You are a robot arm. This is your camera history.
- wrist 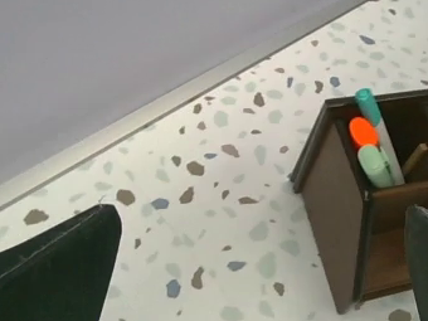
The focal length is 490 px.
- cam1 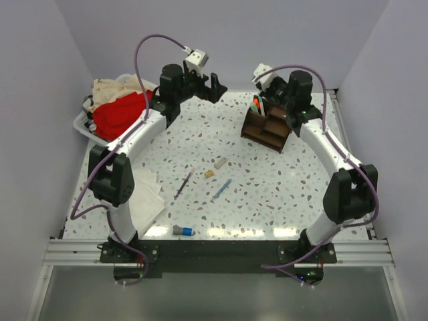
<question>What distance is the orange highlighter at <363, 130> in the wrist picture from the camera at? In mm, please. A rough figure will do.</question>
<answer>Around 339 millimeters.</answer>
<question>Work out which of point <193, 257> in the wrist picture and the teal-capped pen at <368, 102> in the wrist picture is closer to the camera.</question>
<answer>The nearer one is the teal-capped pen at <368, 102> in the wrist picture.</answer>
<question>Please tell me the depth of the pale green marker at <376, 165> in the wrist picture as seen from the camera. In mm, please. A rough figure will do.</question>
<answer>The camera is 317 millimeters from the pale green marker at <376, 165> in the wrist picture.</answer>
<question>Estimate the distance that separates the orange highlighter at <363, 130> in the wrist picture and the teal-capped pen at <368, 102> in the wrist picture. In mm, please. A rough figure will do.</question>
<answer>About 21 millimeters, straight-line.</answer>
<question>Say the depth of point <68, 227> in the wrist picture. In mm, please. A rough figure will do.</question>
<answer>Point <68, 227> in the wrist picture sits about 128 millimeters away.</answer>
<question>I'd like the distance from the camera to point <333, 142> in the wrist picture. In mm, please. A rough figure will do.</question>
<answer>It's about 368 millimeters away.</answer>
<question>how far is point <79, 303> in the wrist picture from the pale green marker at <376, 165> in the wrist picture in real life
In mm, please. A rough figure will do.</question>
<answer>The distance is about 238 millimeters.</answer>
